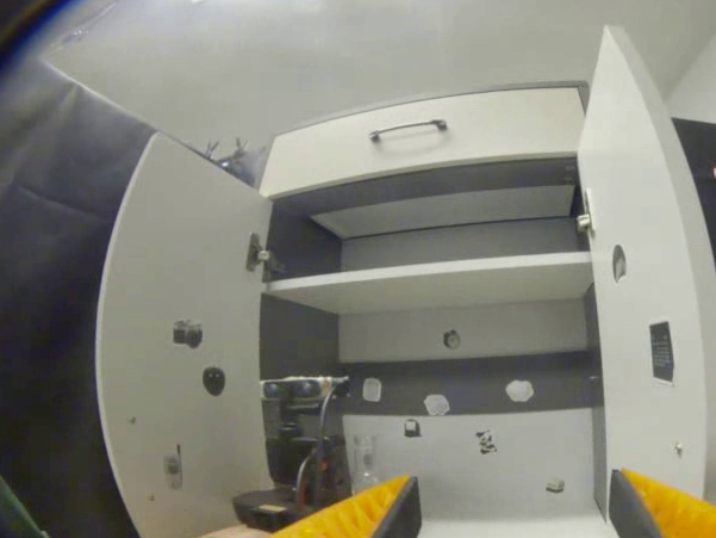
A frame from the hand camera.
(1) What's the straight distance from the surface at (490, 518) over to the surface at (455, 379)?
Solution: 30.9 cm
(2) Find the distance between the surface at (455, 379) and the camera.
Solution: 64.9 cm
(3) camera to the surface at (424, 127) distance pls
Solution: 53.1 cm
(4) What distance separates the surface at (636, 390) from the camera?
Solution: 21.6 cm
